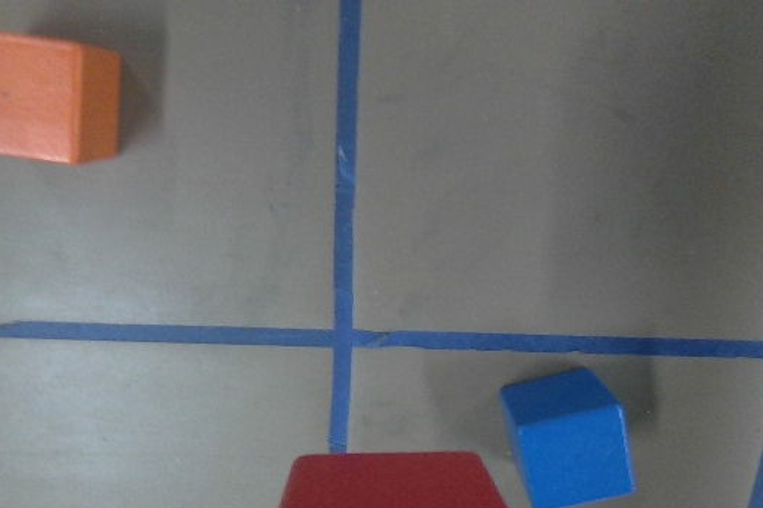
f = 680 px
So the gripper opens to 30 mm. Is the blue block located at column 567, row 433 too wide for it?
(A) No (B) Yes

B

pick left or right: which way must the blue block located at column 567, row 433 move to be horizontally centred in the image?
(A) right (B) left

B

